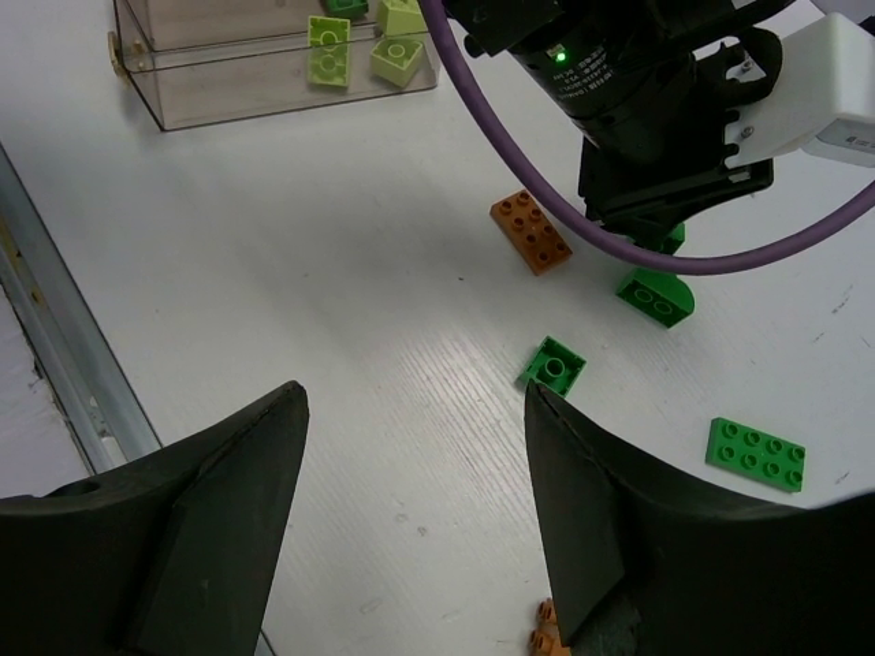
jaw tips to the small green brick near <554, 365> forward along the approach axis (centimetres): 13.1
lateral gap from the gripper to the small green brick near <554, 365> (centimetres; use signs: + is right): 8.4
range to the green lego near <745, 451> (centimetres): 36.1
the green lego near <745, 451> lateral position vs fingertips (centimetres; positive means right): 21.5
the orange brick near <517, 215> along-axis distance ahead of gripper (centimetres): 24.5
